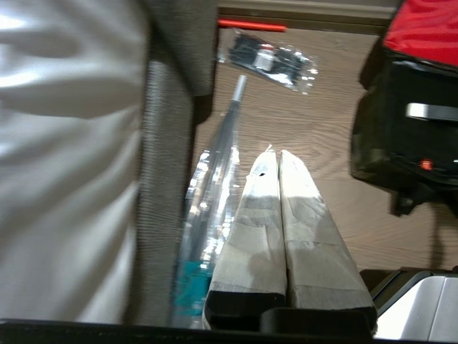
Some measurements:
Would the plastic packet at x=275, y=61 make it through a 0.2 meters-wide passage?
Yes

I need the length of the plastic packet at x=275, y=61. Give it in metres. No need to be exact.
0.24

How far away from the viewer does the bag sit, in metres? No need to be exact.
0.54

